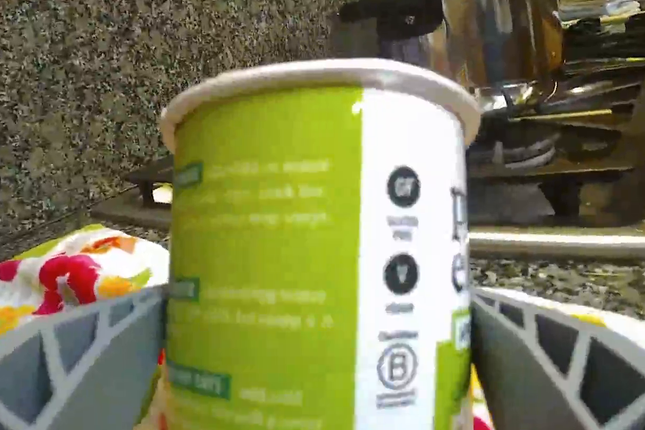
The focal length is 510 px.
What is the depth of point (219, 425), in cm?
8.6
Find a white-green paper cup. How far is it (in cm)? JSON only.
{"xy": [315, 369], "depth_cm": 8.3}
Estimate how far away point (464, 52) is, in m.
0.369
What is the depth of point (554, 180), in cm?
26.5
